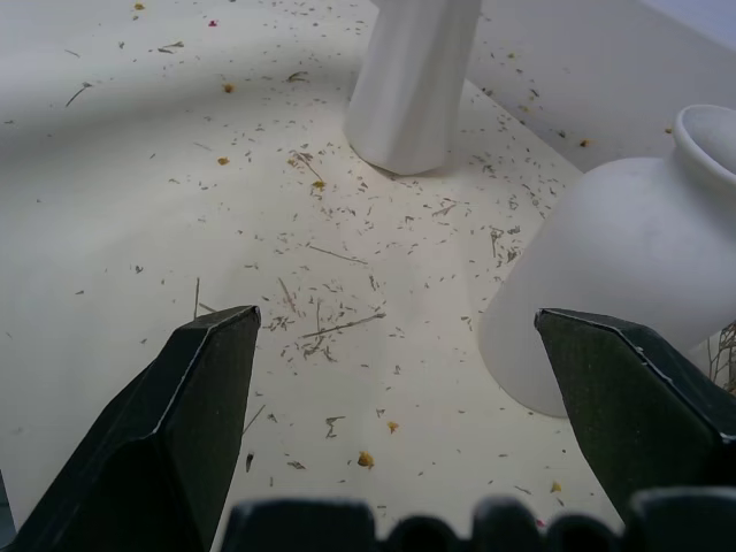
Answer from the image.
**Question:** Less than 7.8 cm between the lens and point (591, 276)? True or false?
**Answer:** false

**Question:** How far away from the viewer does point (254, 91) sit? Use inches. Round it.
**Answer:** About 14 in.

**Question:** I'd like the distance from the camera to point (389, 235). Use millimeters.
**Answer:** The camera is 280 mm from point (389, 235).

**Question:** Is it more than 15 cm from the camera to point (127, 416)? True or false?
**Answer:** false

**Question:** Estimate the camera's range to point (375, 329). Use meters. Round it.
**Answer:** I'd estimate 0.24 m.

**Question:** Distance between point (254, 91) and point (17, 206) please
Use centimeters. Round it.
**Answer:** Around 18 cm, point to point.

